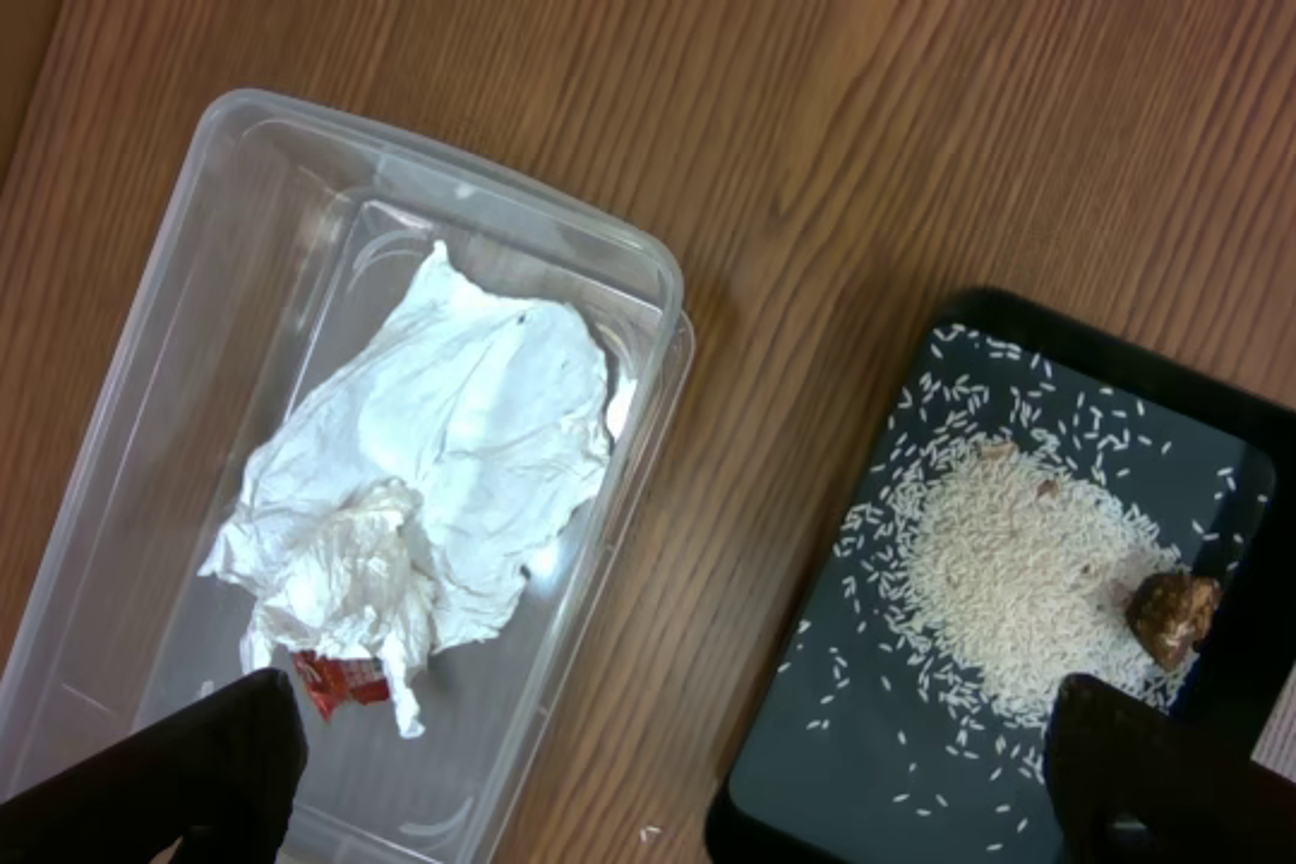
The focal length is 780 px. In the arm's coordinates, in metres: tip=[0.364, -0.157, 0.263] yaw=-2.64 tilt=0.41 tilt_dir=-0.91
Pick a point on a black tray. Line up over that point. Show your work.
Black tray: pixel (807, 807)
Where the gripper would land: (711, 490)
Offset right in the image ~ 0.046 m
Offset up in the image ~ -0.149 m
Image right, in the arm's axes = (cos(yaw), sin(yaw)) = (cos(-2.64), sin(-2.64)) = (-0.877, -0.481)
Image up, in the arm's axes = (-sin(yaw), cos(yaw)) = (0.481, -0.877)
Move = offset right * image right + offset up * image up = 0.046 * (-0.877, -0.481) + (-0.149) * (0.481, -0.877) = (-0.112, 0.109) m
New position = tip + move = (0.364, -0.157) + (-0.112, 0.109) = (0.252, -0.048) m
Length of the move = sqrt((-0.112)**2 + 0.109**2) = 0.156 m
Lined up already (within 0.02 m)? 0.156 >= 0.02, so no
